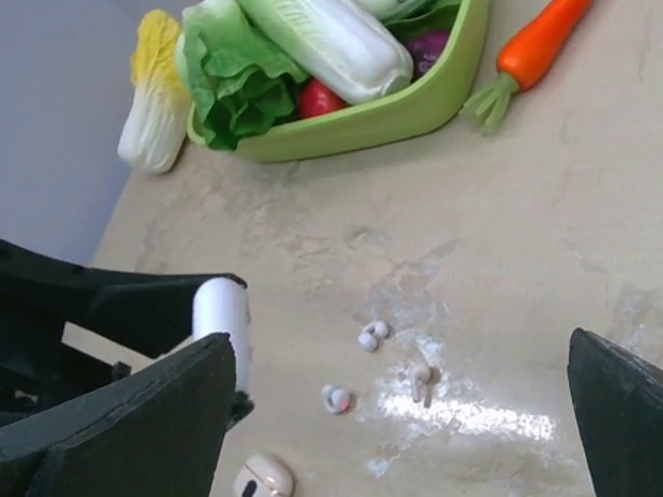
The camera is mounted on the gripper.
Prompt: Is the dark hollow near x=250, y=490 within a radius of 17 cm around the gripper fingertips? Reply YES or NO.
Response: NO

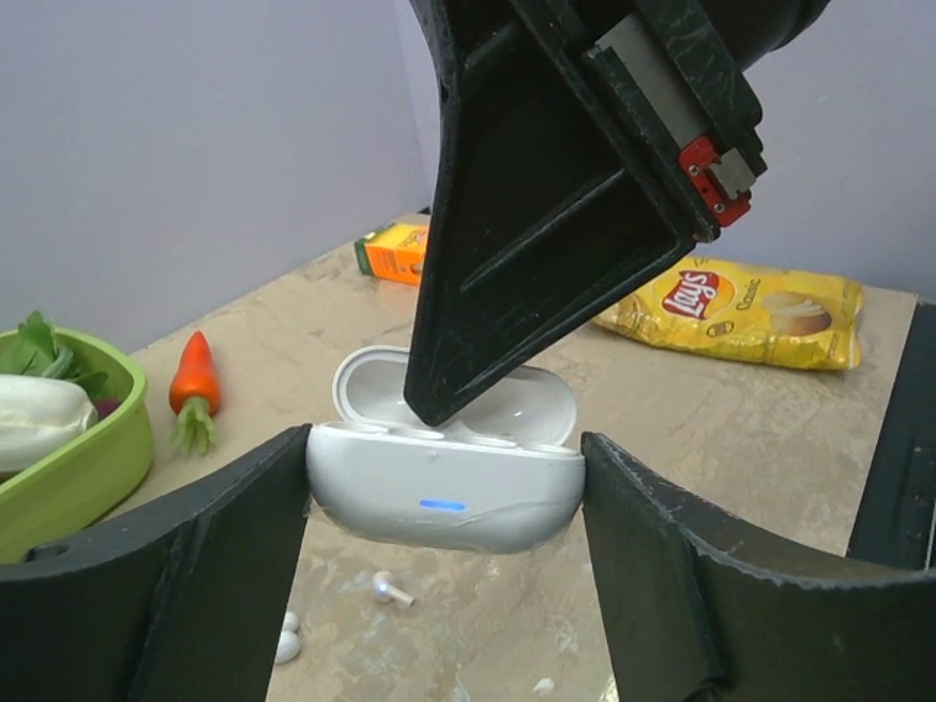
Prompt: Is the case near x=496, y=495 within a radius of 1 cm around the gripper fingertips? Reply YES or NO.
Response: NO

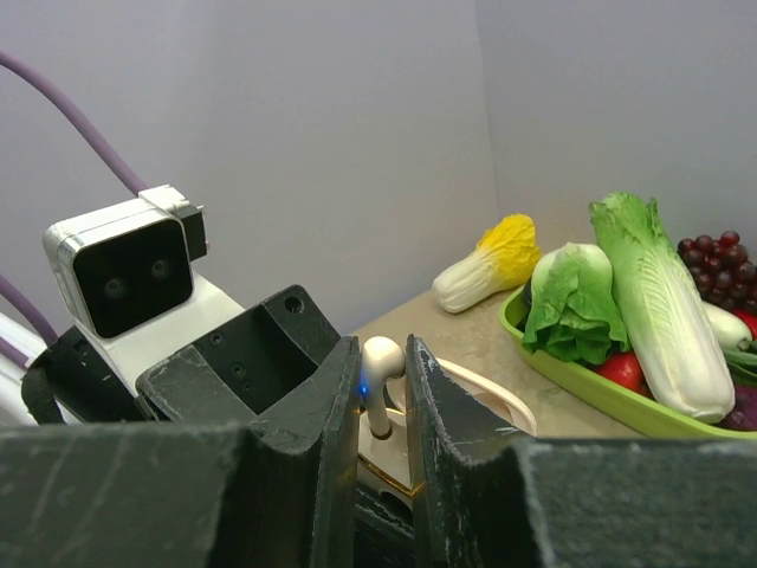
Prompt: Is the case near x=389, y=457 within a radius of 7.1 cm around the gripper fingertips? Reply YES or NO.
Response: YES

